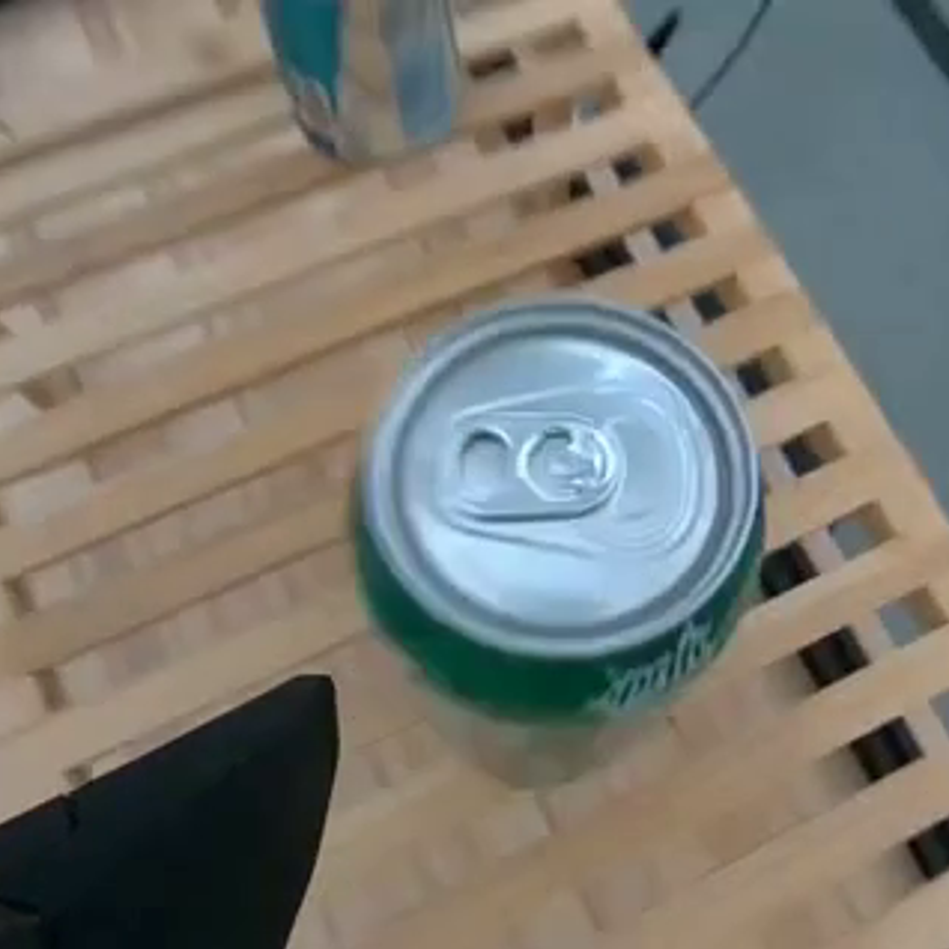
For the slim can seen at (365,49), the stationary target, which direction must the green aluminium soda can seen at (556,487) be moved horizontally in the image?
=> left
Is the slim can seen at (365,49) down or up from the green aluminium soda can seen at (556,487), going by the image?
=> up
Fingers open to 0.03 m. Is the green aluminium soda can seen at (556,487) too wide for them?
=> yes
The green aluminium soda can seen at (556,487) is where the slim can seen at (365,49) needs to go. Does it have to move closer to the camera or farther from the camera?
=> closer
